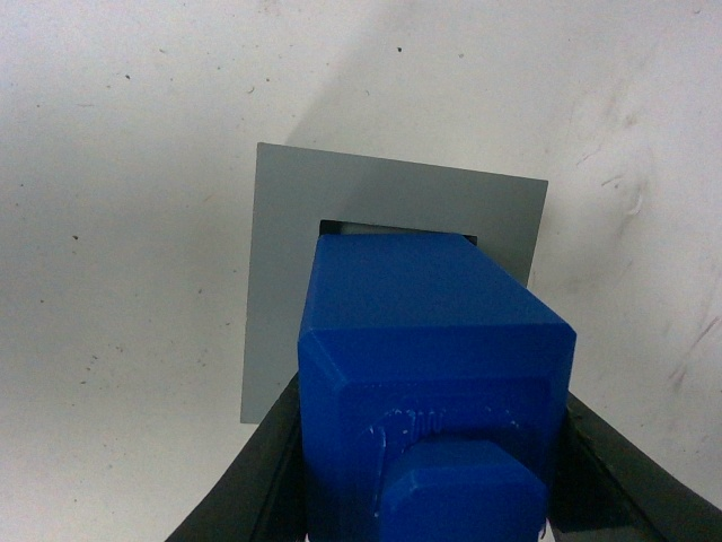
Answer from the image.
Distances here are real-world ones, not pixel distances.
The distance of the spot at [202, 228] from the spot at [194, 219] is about 0.5 centimeters.
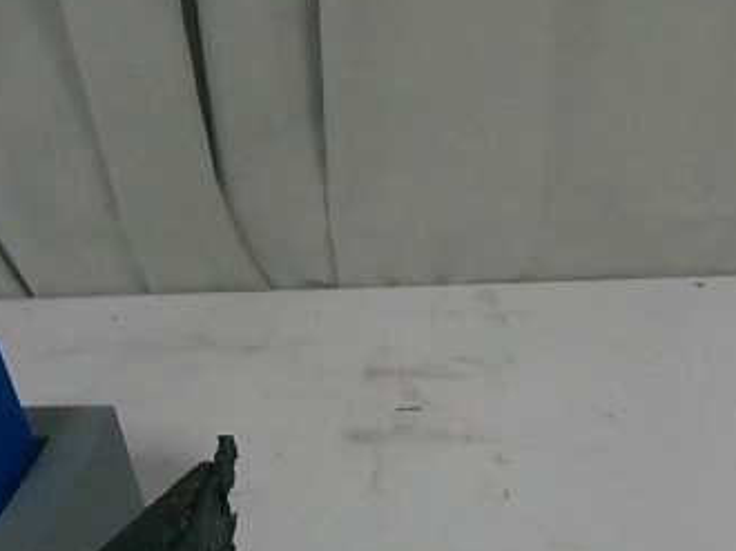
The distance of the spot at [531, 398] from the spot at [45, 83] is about 33.5 centimeters.
